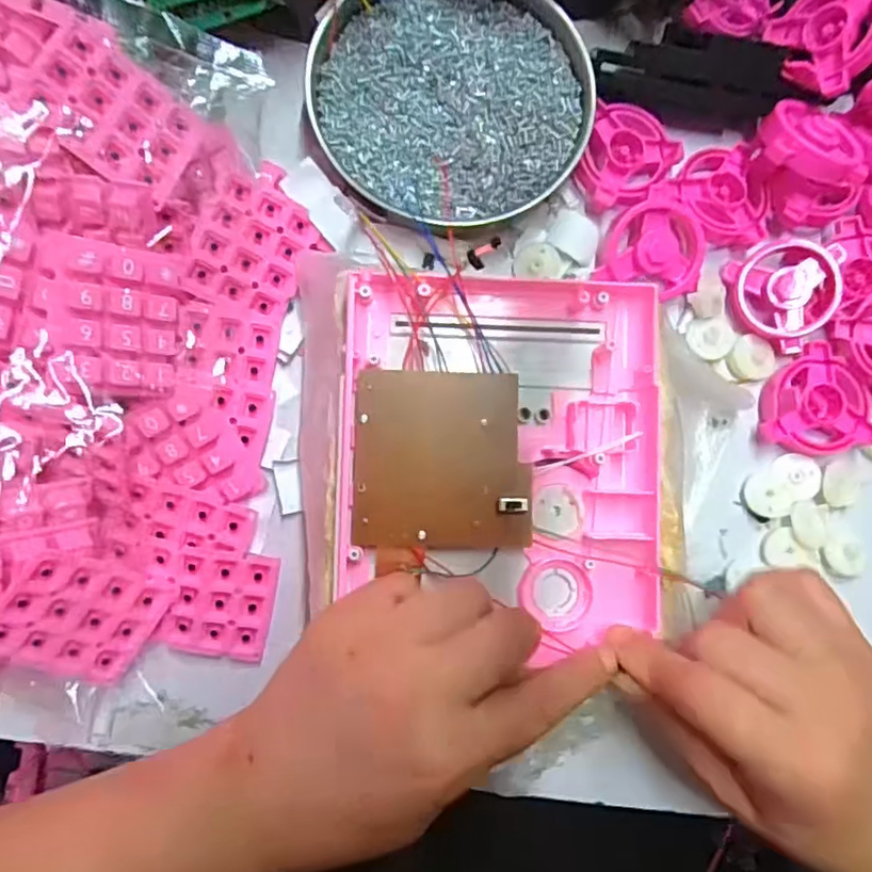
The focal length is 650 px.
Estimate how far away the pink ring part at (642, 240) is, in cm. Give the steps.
Edges: (607, 231), (703, 263)
Actual size ≈ 5.0 cm
Size in the image = √((703 − 607)² + (263 − 231)²) = 101 px
Distance = focal length × actual size / size in the image = 650 × 5.0 / 101 = 32.2 cm
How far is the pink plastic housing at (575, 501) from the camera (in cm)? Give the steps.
Edges: (538, 281), (538, 662)
Actual size ≈ 16.1 cm
Size in the image = 662 − 281 = 381 px
Distance = focal length × actual size / size in the image = 650 × 16.1 / 381 = 27.5 cm
